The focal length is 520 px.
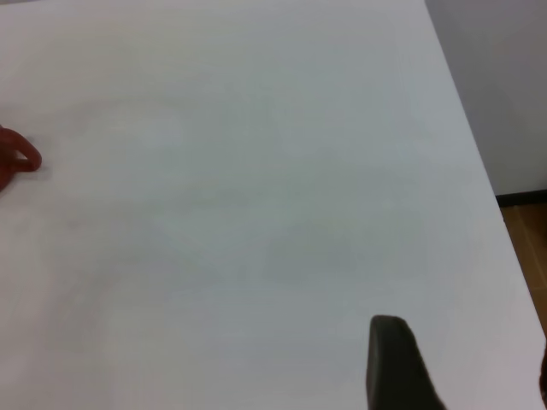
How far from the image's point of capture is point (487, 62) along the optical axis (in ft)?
3.202

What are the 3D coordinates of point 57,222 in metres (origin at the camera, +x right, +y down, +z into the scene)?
(-0.214, 0.013, 0.530)

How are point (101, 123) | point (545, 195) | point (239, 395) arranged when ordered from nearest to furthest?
1. point (239, 395)
2. point (101, 123)
3. point (545, 195)

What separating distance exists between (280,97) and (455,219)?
0.787ft

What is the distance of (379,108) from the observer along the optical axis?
60.4 cm

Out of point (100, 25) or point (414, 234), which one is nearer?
point (414, 234)

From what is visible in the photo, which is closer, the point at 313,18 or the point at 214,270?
the point at 214,270

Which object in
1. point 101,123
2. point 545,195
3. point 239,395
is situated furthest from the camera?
point 545,195

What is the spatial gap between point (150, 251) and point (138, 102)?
194 millimetres

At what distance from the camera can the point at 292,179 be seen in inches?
21.89

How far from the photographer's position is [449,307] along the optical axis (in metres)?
0.485

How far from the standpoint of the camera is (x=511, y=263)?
50.8 centimetres

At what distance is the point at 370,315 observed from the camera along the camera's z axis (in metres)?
0.482

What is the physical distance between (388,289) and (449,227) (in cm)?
9.6

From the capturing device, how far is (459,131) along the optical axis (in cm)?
58.8

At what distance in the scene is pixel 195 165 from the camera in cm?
56.5

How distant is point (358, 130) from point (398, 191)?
8.9cm

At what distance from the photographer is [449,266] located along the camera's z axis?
50.6 centimetres

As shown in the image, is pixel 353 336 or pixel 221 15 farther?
pixel 221 15

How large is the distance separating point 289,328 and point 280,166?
0.180 meters

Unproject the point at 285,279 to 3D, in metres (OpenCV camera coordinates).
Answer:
(0.016, 0.068, 0.499)

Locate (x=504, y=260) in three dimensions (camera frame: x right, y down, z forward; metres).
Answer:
(0.229, 0.050, 0.509)

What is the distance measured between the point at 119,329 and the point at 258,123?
0.883ft
